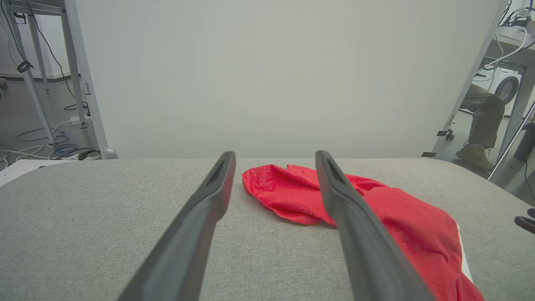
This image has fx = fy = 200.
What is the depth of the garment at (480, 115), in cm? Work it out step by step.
Real size ≈ 38.5 cm
Edge pixels: (472, 143), (487, 92)
Apparent size = sqrt((487 - 472)^2 + (143 - 92)^2) = 53 px
Distance from the camera = focal length * real size / apparent size = 200 * 38.5 / 53 = 145.3 cm
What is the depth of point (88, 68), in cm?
53.8
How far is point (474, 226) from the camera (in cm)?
32.2
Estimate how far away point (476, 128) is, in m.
1.43
